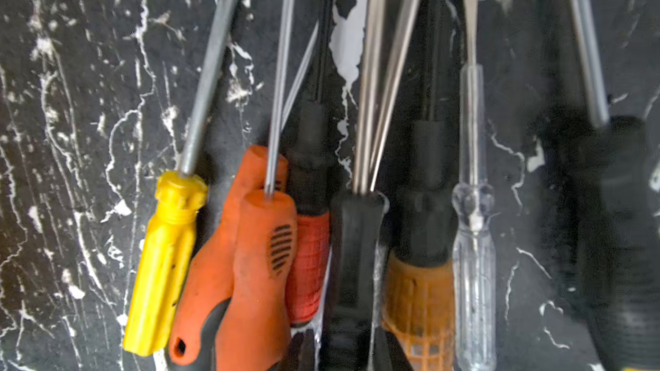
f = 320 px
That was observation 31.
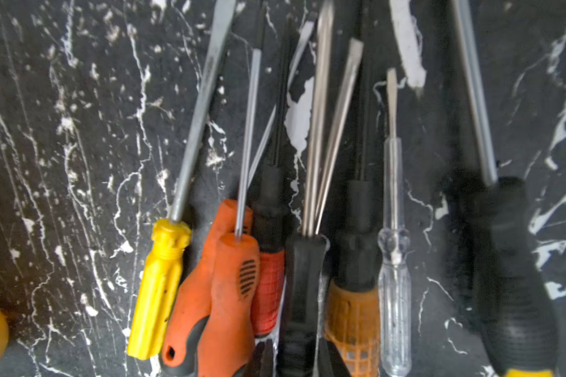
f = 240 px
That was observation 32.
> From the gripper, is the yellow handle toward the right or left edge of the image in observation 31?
left
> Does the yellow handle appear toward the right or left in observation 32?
left
